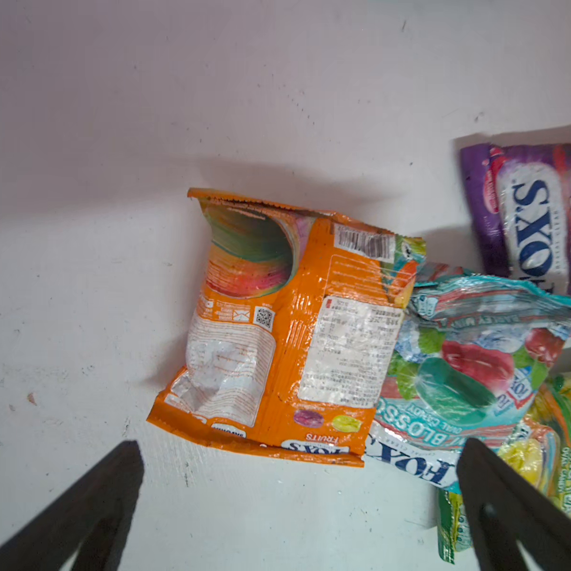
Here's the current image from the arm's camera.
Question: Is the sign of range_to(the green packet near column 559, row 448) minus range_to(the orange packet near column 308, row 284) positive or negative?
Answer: Positive

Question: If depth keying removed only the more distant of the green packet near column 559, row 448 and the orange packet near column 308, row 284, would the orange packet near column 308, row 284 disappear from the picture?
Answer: No

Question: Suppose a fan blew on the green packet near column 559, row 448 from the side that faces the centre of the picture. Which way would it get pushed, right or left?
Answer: Right

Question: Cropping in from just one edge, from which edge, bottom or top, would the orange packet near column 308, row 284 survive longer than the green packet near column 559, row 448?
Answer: Bottom

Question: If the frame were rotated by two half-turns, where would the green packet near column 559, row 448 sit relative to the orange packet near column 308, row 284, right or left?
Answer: Right

